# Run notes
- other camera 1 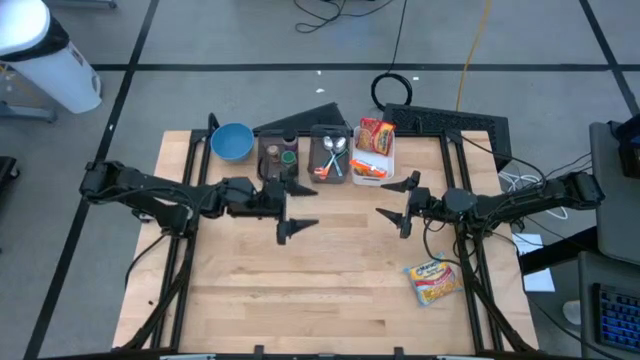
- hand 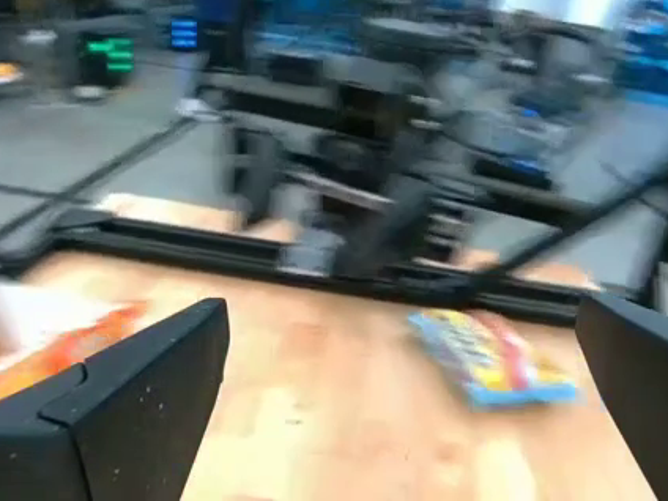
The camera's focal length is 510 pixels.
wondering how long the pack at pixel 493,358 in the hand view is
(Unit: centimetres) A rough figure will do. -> About 15 centimetres.
